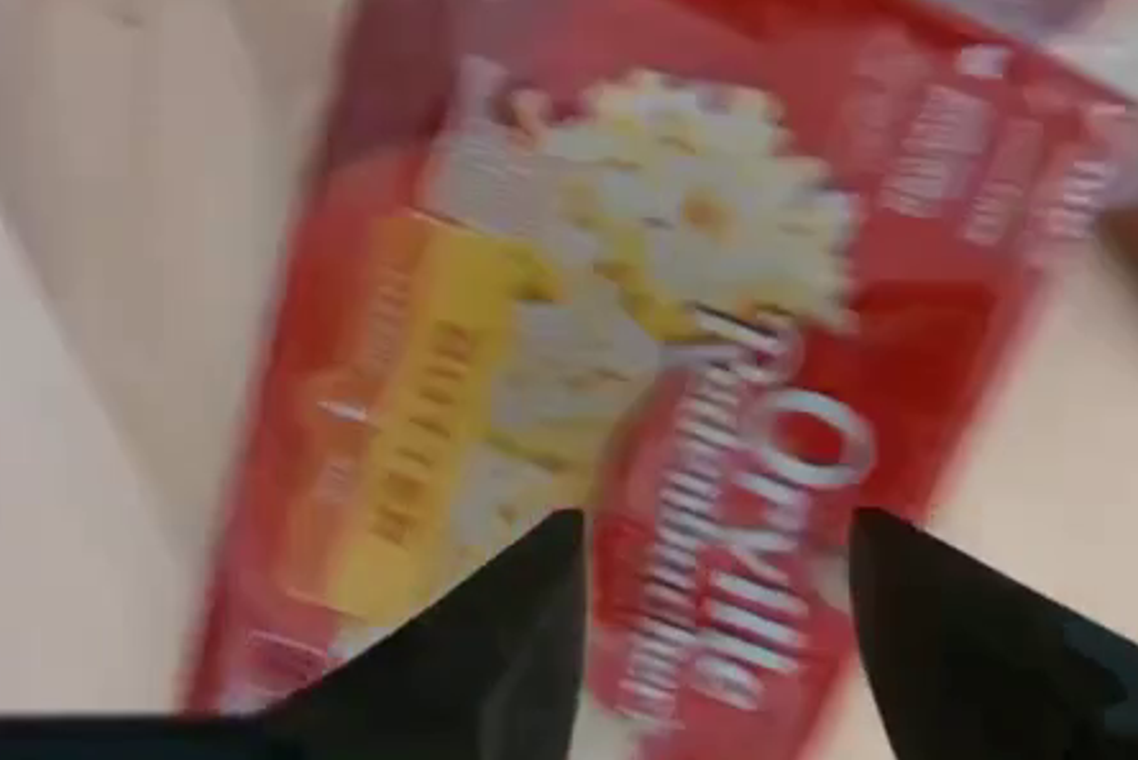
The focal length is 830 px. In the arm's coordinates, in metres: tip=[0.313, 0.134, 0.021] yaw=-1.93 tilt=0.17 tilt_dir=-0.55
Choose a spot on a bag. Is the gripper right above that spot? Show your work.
Bag: at (707, 316)
Going straight down, the gripper lands at: (709, 473)
Error right in the image ≈ -0.003 m
Error up in the image ≈ 0.029 m
Image right, in the arm's axes = (cos(yaw), sin(yaw)) = (cos(-1.93), sin(-1.93)) = (-0.352, -0.936)
Image up, in the arm's axes = (-sin(yaw), cos(yaw)) = (0.936, -0.352)
Move = error right × image right + error up × image up = -0.003 × (-0.352, -0.936) + 0.029 × (0.936, -0.352) = (0.028, -0.007) m
Goal = tip + move = (0.313, 0.134) + (0.028, -0.007) = (0.341, 0.127) m
Length of the move = √(0.028² + (-0.007)²) = 0.029 m
Lined up (within 0.02 m)? 0.029 ≥ 0.02, so no
